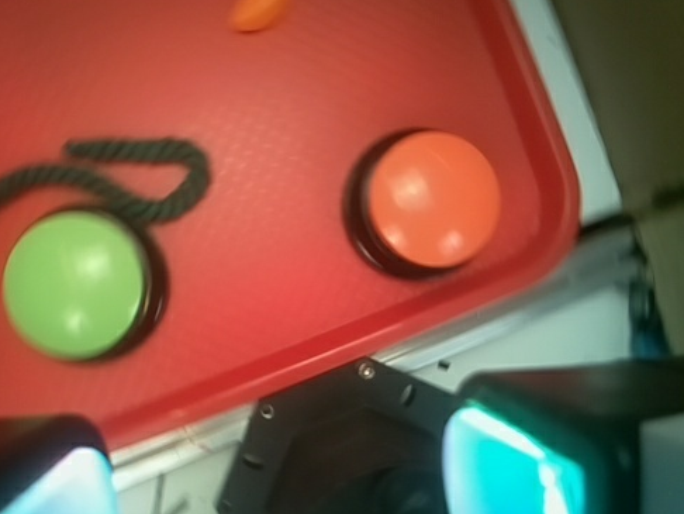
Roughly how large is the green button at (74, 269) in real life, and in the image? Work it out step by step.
Actual span ~ 7.4 cm
Edges: (74, 211), (74, 359)
Span in the image = 359 - 211 = 148 px
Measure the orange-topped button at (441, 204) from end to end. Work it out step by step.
Actual span ~ 7.9 cm
Edges: (352, 204), (500, 204)
Span in the image = 500 - 352 = 148 px
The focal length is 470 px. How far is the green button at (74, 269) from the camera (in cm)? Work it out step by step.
Distance from the camera = focal length * actual span / span in the image = 470 * 7.4 / 148 = 23.5 cm
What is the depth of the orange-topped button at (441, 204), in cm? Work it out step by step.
Distance from the camera = focal length * actual span / span in the image = 470 * 7.9 / 148 = 25.1 cm
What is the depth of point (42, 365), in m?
0.261
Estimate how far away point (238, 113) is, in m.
0.268
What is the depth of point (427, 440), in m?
0.229
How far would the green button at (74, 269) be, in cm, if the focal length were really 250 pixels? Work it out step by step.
Distance from the camera = focal length * actual span / span in the image = 250 * 7.4 / 148 = 12.5 cm
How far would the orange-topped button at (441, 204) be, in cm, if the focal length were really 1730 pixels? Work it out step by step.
Distance from the camera = focal length * actual span / span in the image = 1730 * 7.9 / 148 = 92.3 cm
